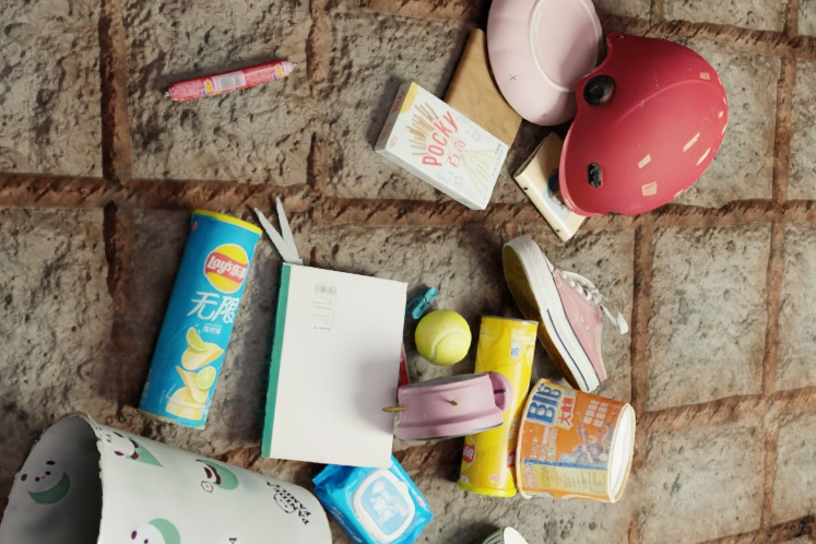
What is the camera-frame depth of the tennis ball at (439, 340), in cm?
116.3
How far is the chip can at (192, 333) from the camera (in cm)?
100.3
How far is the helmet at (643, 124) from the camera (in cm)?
122.2
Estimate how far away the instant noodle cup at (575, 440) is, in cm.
121.8
